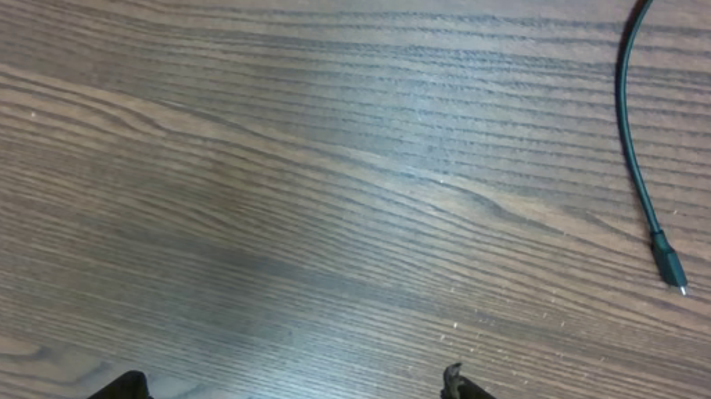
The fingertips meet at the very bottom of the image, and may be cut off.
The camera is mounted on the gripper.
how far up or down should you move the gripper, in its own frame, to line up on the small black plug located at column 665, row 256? down by 2.0 in
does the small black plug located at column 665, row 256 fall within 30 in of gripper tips yep
